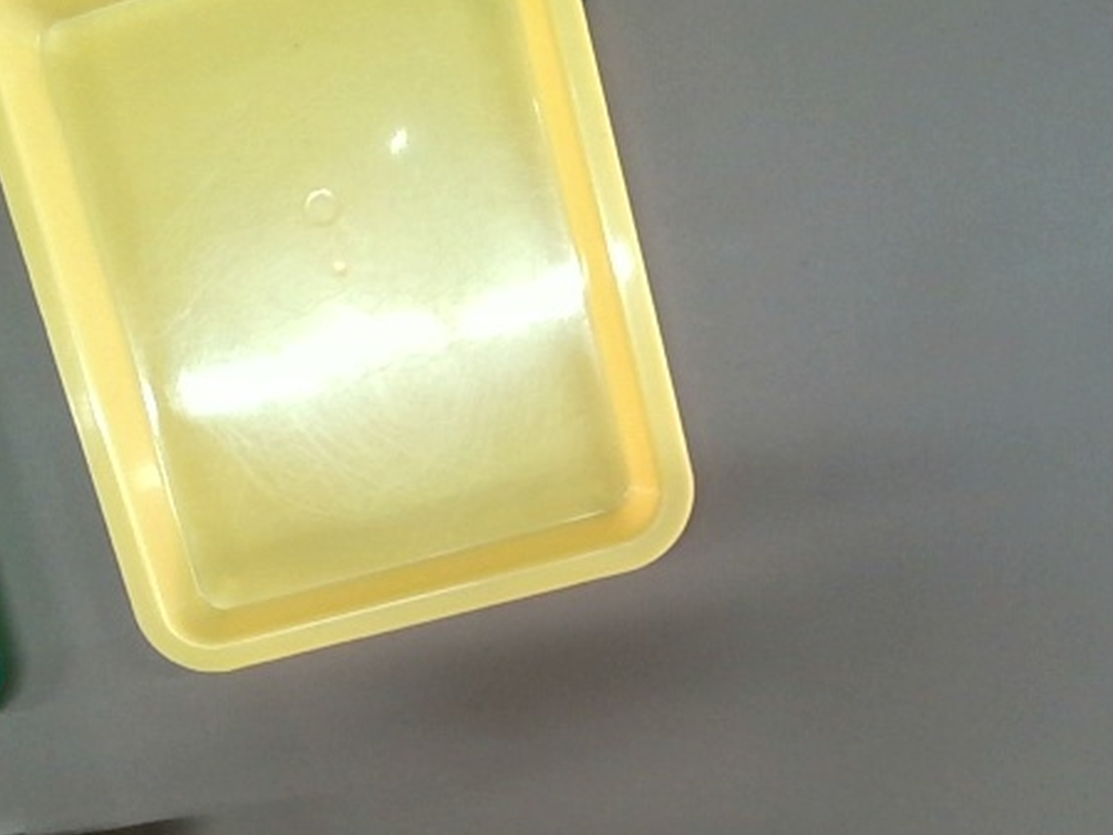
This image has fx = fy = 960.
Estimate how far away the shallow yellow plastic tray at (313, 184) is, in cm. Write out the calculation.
Physical size ≈ 26.2 cm
Edge pixels: (48, 323), (623, 189)
Apparent size = √((623 - 48)² + (323 - 189)²) = 590 px
Depth = focal length · physical size / apparent size = 960 · 26.2 / 590 = 42.6 cm
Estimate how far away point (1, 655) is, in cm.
48.3
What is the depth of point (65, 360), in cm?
43.2
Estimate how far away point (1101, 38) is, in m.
0.425
